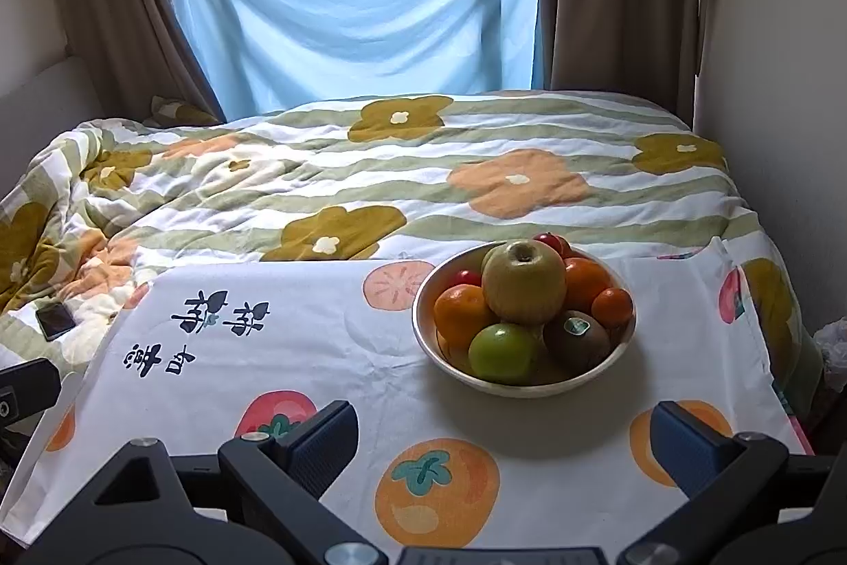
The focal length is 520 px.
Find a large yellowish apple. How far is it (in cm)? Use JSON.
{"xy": [525, 282], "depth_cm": 40.9}
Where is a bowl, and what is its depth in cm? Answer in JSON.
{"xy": [525, 387], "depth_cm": 41.3}
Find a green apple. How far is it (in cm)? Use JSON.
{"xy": [504, 352], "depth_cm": 39.9}
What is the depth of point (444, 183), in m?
1.063
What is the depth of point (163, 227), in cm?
102.1
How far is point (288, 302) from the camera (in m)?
0.524
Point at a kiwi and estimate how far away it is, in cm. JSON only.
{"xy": [578, 339], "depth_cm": 41.8}
